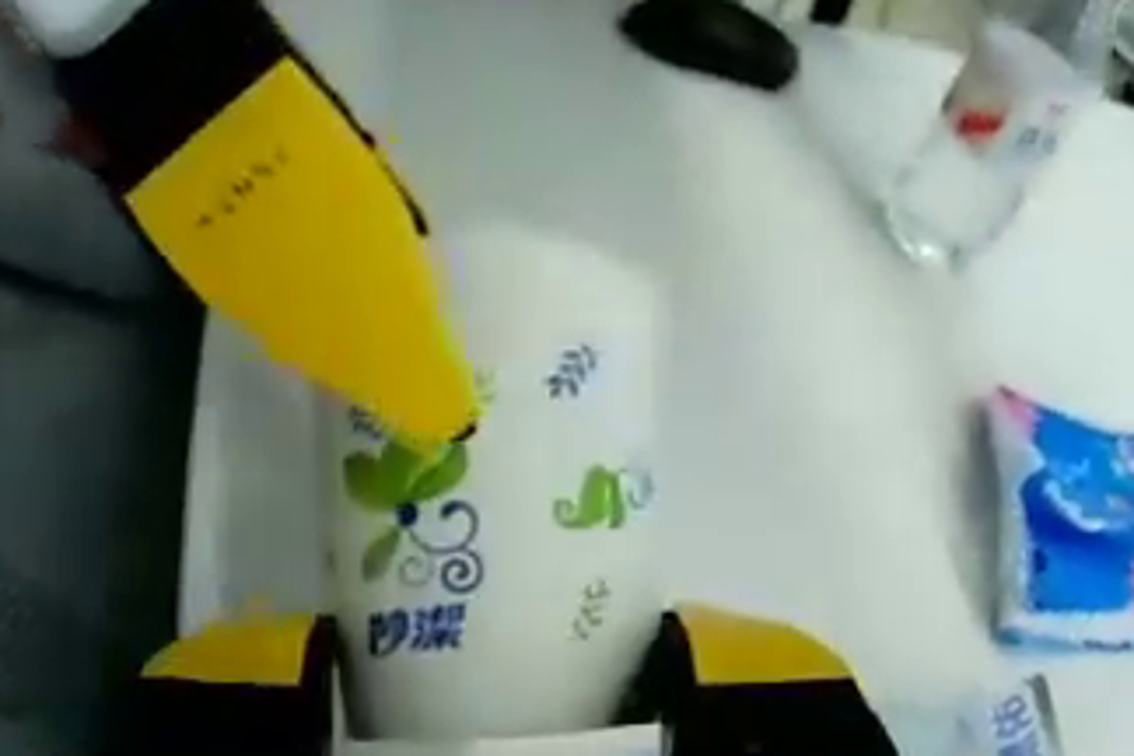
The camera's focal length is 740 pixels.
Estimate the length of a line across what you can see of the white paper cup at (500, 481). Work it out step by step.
Physical span ≈ 5.2 cm
Endpoints: (330, 479), (655, 483)
Span in pixels = √((655 − 330)² + (483 − 479)²) = 325 px
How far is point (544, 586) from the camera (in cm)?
9.6
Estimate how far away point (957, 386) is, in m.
0.257
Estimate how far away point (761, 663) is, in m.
0.084
